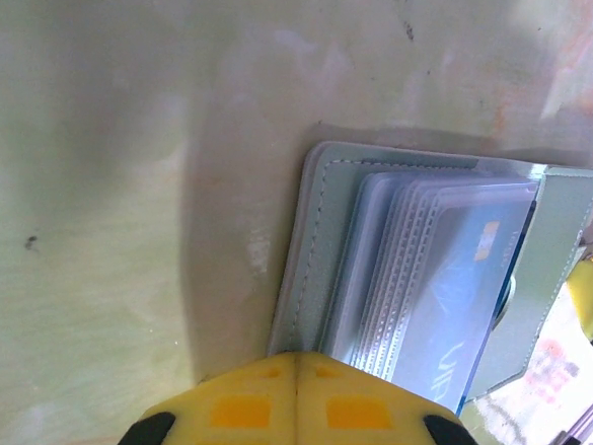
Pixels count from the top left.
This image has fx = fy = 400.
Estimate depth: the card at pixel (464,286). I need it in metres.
0.110 m.
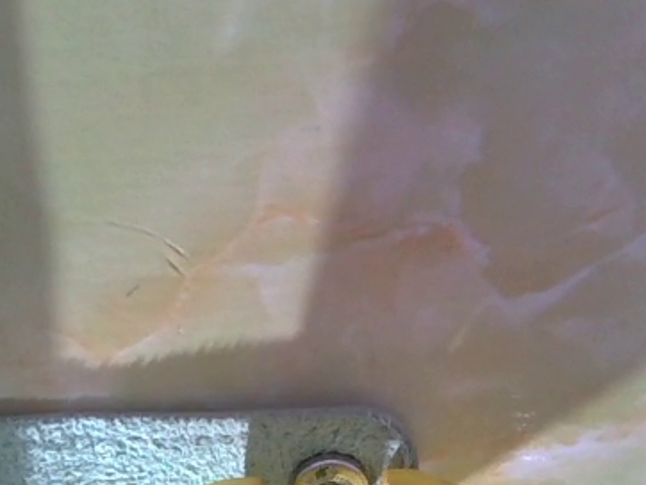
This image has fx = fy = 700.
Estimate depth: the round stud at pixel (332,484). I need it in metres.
0.093 m.
